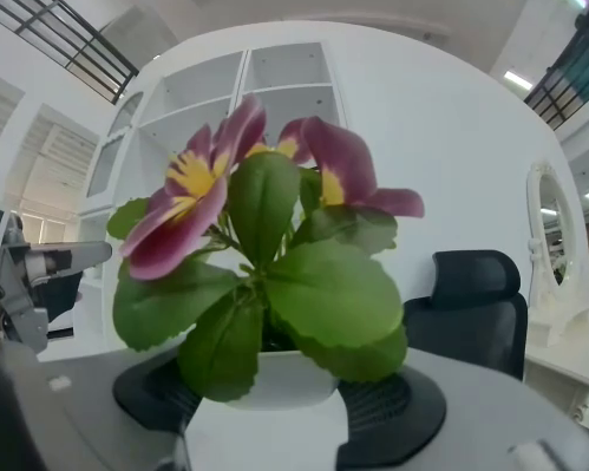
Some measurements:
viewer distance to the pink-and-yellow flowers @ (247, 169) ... 6.5 cm
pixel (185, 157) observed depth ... 6.2 cm
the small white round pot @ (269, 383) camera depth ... 5.9 cm
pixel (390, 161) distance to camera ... 59.8 cm
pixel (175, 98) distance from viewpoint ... 62.4 cm
